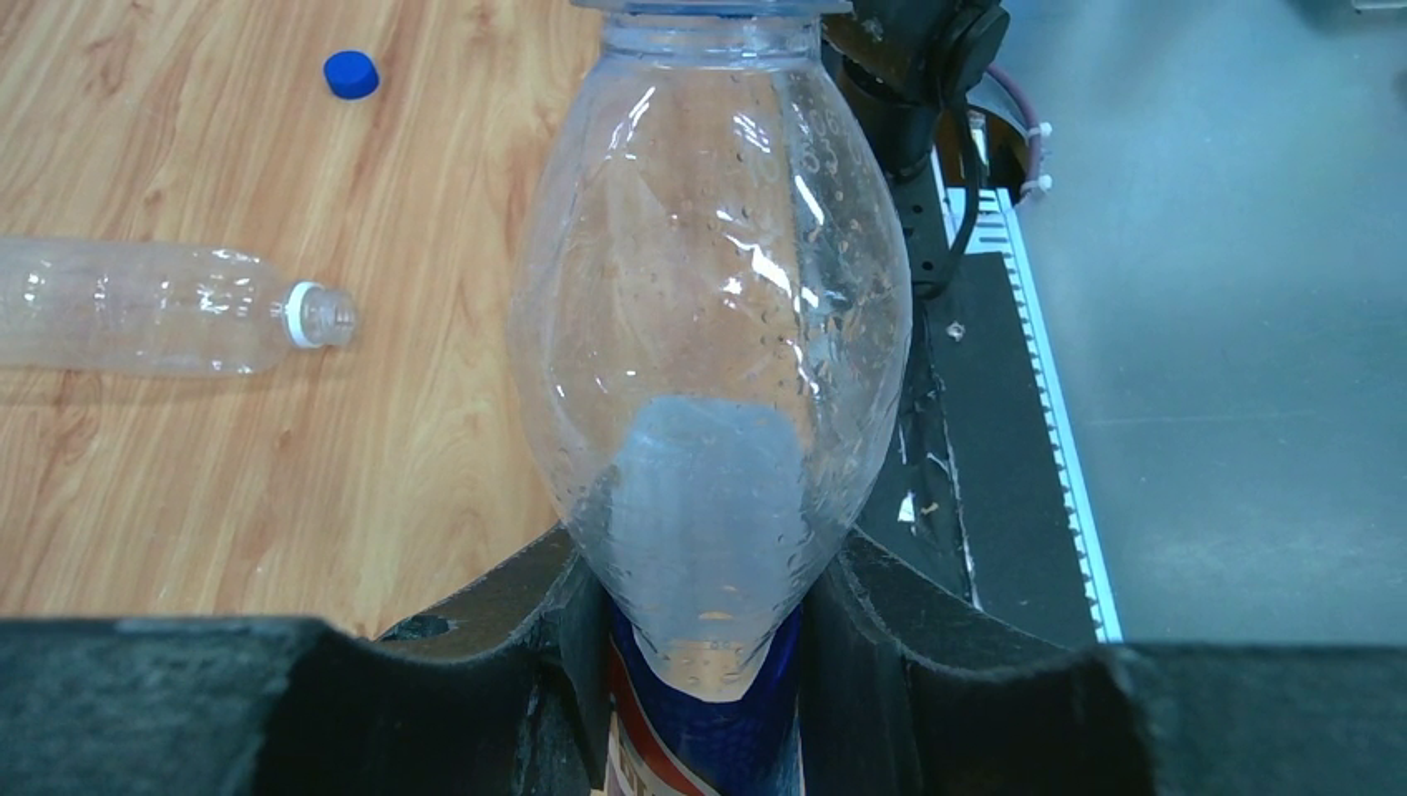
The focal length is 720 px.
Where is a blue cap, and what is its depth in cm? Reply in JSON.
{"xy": [349, 70], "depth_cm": 43.5}
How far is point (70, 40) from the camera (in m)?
0.451
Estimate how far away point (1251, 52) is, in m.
0.499
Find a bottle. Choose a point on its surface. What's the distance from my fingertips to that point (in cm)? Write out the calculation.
Where the fingertips would meet: pixel (709, 488), depth ≈ 14.9 cm
Bottle: pixel (125, 307), depth ≈ 31.5 cm
Forward = object depth − fingertip depth = 31.5 − 14.9 = 16.6 cm
Right of the fingertips ≈ -26.1 cm
Down from the fingertips ≈ -6.1 cm
Total distance = √(forward² + right² + down²) = √(16.6² + (-26.1)² + (-6.1)²) = 31.5 cm
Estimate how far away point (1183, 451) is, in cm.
36.6
